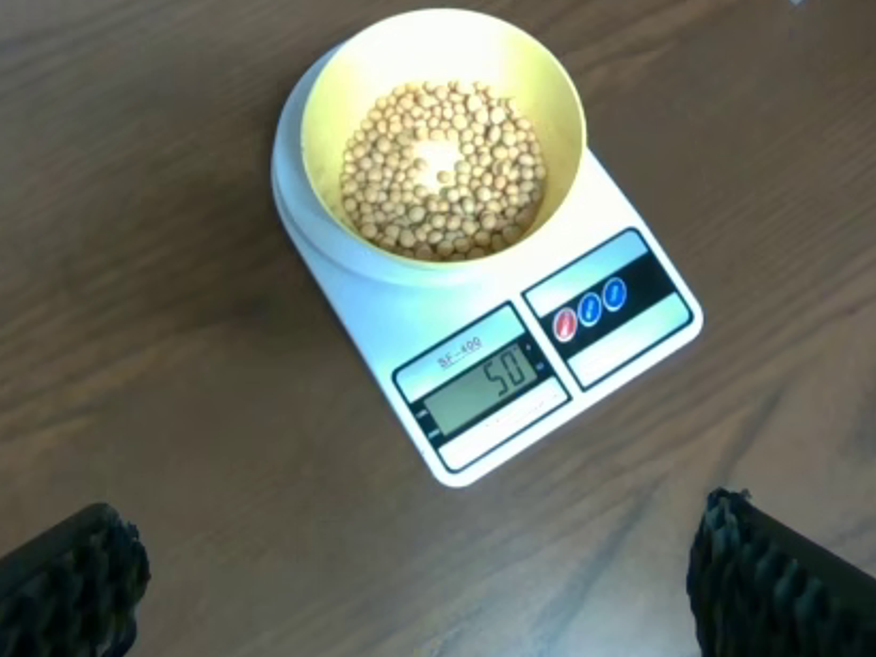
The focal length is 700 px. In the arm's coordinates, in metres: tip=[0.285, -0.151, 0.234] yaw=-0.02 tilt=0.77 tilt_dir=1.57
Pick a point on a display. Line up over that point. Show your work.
Display: pixel (476, 378)
Going straight down, the gripper lands at: (421, 534)
Gap right in the picture ≈ 0.026 m
Gap up in the picture ≈ 0.070 m
Picture right, in the arm's axes = (cos(yaw), sin(yaw)) = (cos(-0.02), sin(-0.02)) = (1.000, -0.020)
Picture up, in the arm's axes = (-sin(yaw), cos(yaw)) = (0.020, 1.000)
Move = gap right × picture right + gap up × picture up = 0.026 × (1.000, -0.020) + 0.070 × (0.020, 1.000) = (0.027, 0.069) m
Goal = tip + move = (0.285, -0.151) + (0.027, 0.069) = (0.312, -0.082) m
Length of the move = √(0.027² + 0.069²) = 0.074 m
Lined up already (within 0.02 m)? 0.074 ≥ 0.02, so no
